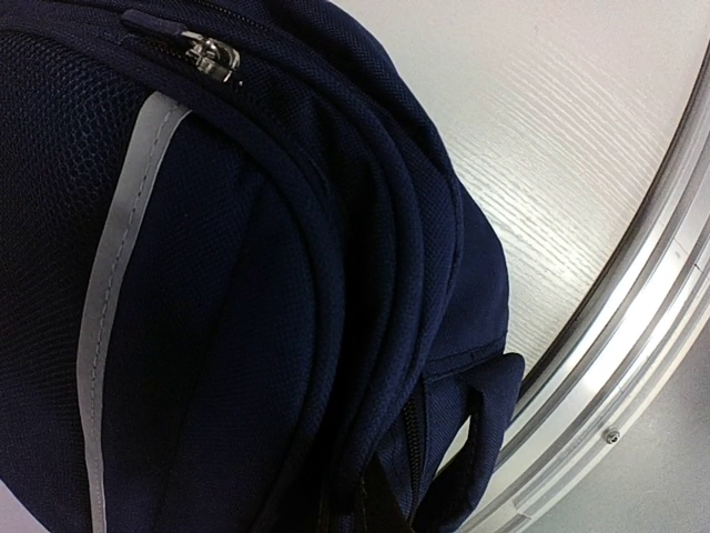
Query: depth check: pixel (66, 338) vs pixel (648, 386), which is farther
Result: Pixel (648, 386).
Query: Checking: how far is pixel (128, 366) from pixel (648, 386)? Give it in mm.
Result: ~281 millimeters.
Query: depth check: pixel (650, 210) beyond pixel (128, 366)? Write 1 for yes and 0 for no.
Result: 1
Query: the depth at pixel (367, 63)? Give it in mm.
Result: ~85 millimeters.
